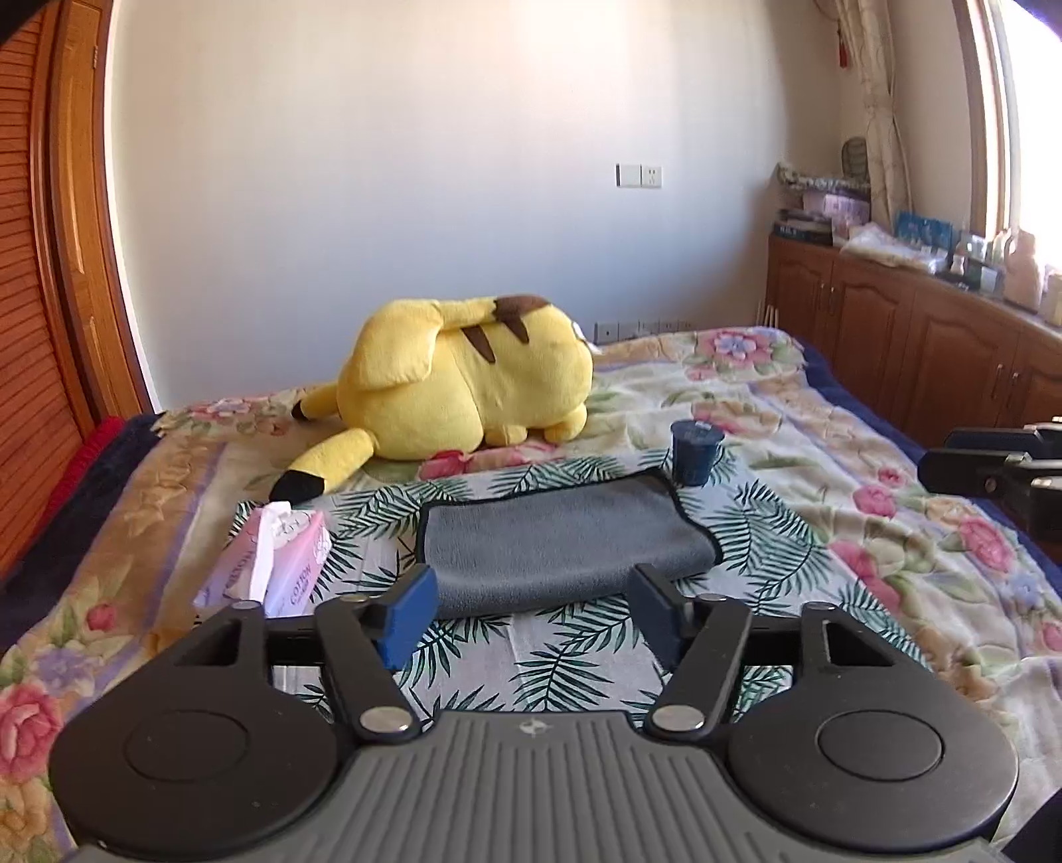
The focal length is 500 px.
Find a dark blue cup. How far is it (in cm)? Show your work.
Position in the image: (695, 441)
Endpoints: (697, 420), (699, 485)
Span in the image = sqrt((699 - 697)^2 + (485 - 420)^2) = 65 px
Physical span ≈ 8.2 cm
Depth = focal length * physical span / span in the image = 500 * 8.2 / 65 = 63.1 cm
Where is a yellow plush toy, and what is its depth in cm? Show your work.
Position in the image: (433, 376)
Endpoints: (402, 300), (437, 452)
Span in the image = sqrt((437 - 402)^2 + (452 - 300)^2) = 156 px
Physical span ≈ 22.6 cm
Depth = focal length * physical span / span in the image = 500 * 22.6 / 156 = 72.4 cm
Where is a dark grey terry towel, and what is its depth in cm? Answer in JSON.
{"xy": [536, 549], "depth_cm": 49.4}
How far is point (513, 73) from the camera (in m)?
1.26
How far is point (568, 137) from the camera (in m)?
1.41
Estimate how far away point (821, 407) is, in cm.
83.4
